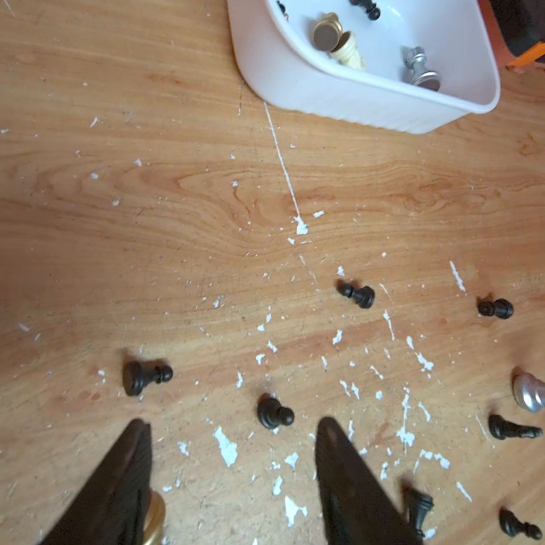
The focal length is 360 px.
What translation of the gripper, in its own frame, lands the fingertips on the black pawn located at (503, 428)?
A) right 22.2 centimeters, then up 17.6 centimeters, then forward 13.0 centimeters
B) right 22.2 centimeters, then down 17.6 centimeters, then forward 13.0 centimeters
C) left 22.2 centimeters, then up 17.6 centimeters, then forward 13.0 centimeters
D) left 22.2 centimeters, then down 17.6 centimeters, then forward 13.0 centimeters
B
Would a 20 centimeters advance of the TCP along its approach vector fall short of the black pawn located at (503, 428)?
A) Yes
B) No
B
